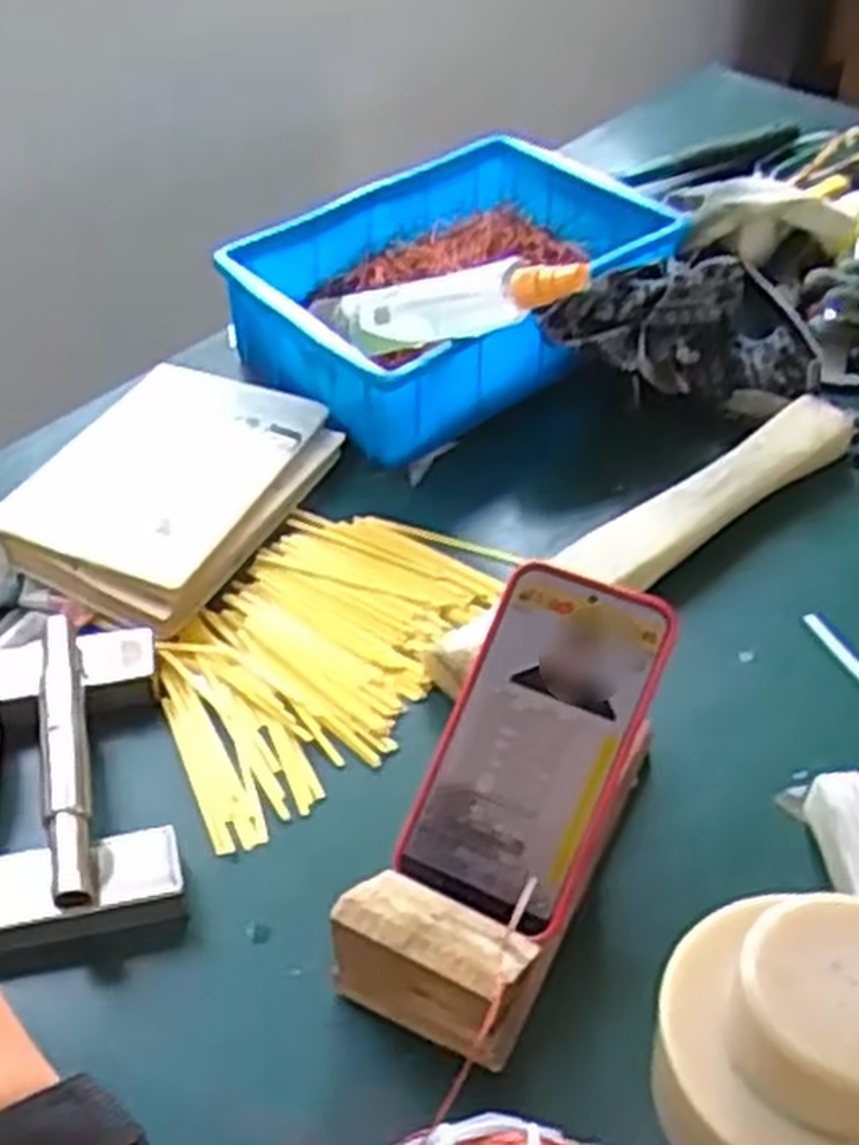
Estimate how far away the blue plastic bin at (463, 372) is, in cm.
85.8
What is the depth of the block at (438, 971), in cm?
51.6
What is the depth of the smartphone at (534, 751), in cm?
54.6
